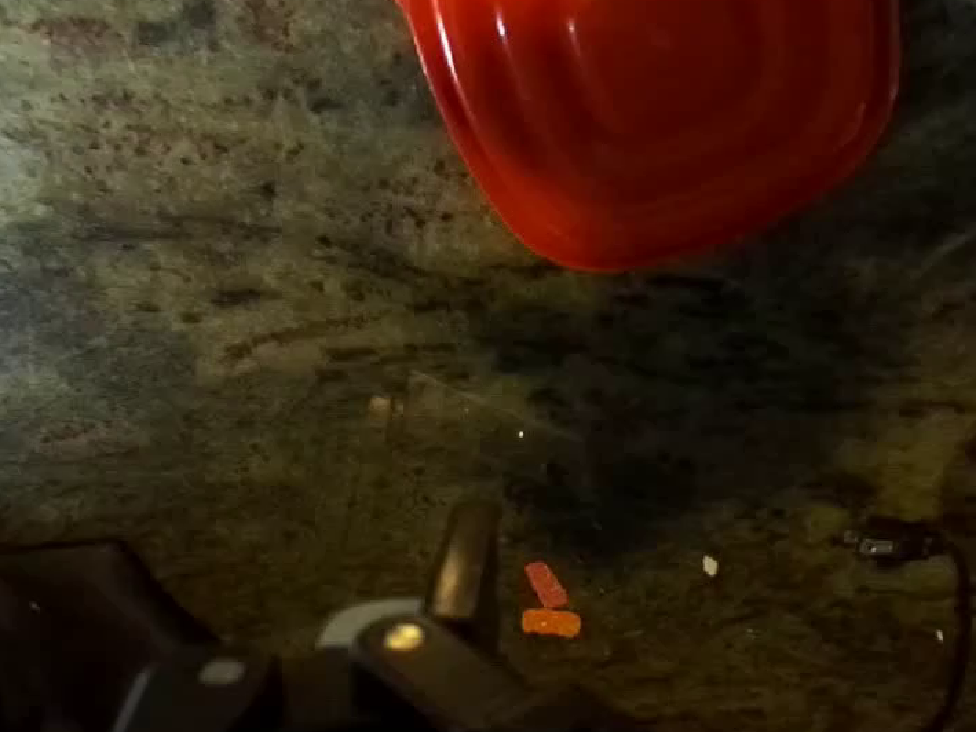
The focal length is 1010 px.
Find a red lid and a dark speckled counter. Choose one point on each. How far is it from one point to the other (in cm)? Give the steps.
Red lid: pixel (651, 85), depth ≈ 35.1 cm
Dark speckled counter: pixel (171, 295), depth ≈ 39.4 cm
Difference across the image ≈ 19.6 cm
Depth difference = 39.4 - 35.1 = 4.3 cm
Straight-line distance = √(difference across the image² + depth difference²) = √(19.6² + 4.3²) = 20.1 cm
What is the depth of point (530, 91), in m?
0.347
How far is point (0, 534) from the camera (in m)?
0.456
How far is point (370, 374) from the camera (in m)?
0.422
